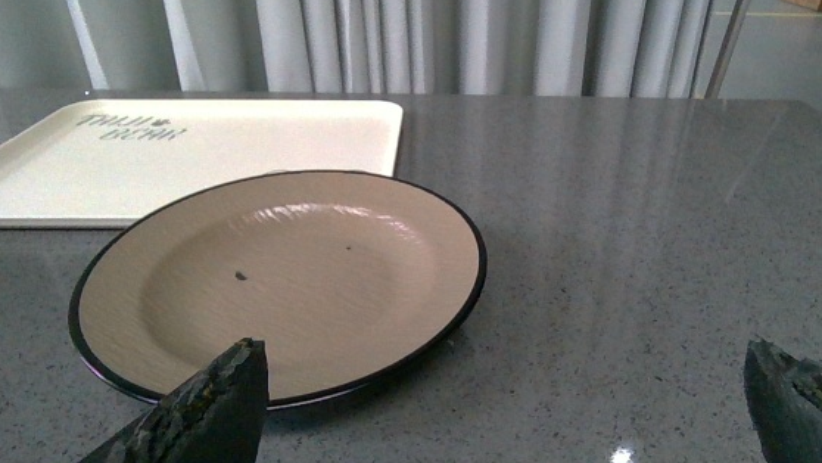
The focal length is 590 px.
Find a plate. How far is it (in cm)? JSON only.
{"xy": [348, 270], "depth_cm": 37.0}
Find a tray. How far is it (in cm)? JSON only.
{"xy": [102, 162], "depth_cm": 55.2}
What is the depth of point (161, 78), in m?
0.77
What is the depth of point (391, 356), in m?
0.28
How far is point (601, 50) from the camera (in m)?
0.73
